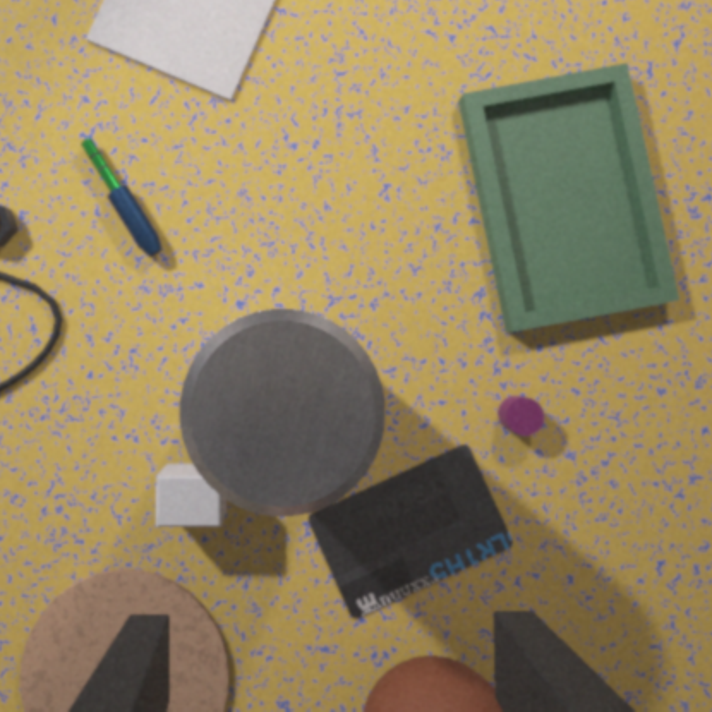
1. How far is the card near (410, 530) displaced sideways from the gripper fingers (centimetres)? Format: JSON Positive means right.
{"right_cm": 5.3}
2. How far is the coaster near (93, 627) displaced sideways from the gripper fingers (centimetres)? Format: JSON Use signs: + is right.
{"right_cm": -9.8}
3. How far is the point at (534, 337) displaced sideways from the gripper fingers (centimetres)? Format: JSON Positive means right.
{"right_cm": 11.4}
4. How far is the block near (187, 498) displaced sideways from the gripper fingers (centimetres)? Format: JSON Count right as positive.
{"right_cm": -5.0}
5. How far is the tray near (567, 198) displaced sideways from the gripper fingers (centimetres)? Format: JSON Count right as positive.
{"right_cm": 13.1}
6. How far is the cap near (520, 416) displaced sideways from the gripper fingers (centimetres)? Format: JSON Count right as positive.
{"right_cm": 10.2}
